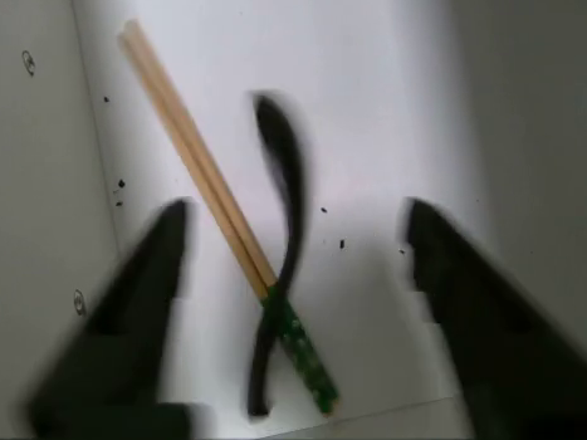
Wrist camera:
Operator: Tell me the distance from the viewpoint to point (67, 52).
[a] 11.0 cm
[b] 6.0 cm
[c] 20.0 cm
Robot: c
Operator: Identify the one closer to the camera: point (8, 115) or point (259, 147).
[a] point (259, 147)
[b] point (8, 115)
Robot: b
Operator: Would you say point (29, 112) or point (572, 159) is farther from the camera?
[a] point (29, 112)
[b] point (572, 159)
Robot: b
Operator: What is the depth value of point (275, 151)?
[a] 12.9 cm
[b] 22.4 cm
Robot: b
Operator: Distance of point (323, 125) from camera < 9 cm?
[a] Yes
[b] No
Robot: b
